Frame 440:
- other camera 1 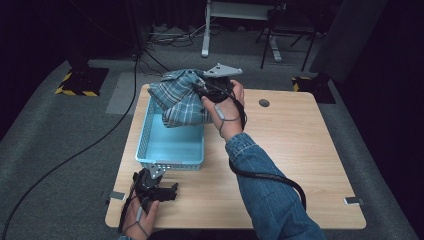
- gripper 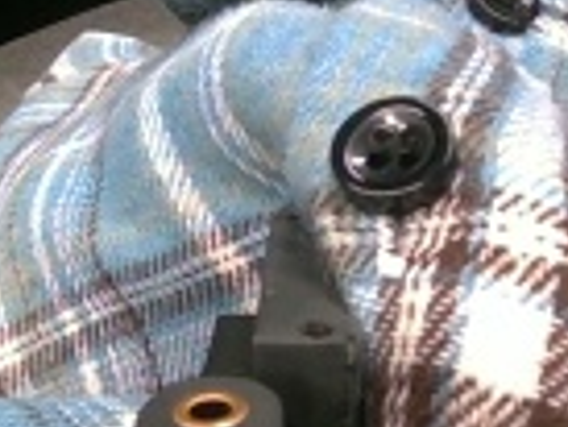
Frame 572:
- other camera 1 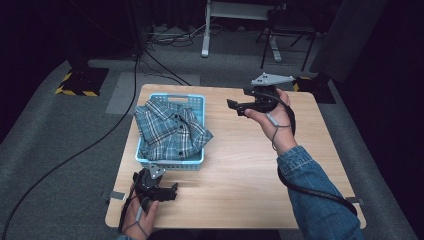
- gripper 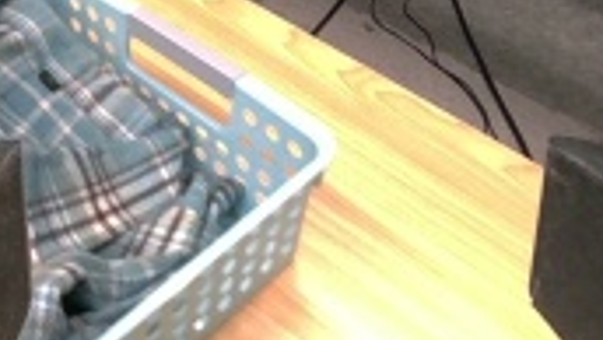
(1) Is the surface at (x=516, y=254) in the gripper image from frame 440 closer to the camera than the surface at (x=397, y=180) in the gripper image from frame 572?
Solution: yep
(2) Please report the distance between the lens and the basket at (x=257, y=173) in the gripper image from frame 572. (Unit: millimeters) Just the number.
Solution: 393
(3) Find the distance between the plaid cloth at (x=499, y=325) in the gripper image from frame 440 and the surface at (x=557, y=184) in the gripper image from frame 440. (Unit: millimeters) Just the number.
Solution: 20
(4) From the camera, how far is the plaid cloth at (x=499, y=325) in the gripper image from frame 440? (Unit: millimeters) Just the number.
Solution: 80
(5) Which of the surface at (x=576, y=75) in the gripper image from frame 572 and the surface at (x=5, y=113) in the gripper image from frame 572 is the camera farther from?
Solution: surface at (x=576, y=75) in the gripper image from frame 572
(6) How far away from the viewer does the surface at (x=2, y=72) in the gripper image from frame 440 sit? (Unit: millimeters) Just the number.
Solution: 1667
